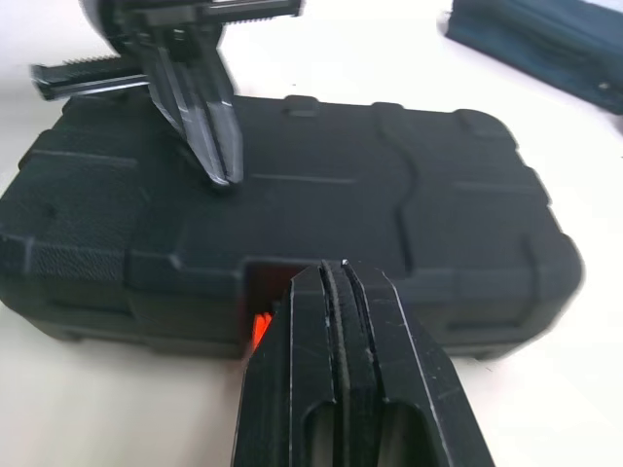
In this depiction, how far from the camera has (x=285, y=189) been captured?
0.157 meters

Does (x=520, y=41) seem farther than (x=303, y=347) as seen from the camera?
Yes

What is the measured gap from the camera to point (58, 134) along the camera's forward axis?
0.558 ft

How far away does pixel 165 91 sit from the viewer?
14.9 cm

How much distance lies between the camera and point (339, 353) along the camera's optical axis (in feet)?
0.199

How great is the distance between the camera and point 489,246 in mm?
154

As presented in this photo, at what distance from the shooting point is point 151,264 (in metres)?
0.131

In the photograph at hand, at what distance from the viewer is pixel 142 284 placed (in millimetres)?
130

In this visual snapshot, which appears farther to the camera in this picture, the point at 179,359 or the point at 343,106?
the point at 343,106

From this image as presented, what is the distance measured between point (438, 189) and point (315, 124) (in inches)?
2.77

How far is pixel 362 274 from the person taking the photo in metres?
0.078

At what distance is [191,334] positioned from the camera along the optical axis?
5.81 inches

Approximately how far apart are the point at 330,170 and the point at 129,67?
0.102 metres

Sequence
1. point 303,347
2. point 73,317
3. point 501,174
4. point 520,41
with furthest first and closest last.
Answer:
point 520,41
point 501,174
point 73,317
point 303,347

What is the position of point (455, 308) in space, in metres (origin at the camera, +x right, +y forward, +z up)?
(0.055, 0.145, -0.028)

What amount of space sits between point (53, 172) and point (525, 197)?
0.679ft

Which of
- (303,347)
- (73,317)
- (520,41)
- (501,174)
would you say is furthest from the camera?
(520,41)

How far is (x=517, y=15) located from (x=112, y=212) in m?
0.475

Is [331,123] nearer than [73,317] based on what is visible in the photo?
No

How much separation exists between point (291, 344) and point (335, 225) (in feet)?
0.295

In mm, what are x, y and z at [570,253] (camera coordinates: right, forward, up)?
(109, 158, -8)

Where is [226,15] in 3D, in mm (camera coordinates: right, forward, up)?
(-36, 163, 94)

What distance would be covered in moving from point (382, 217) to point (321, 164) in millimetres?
38
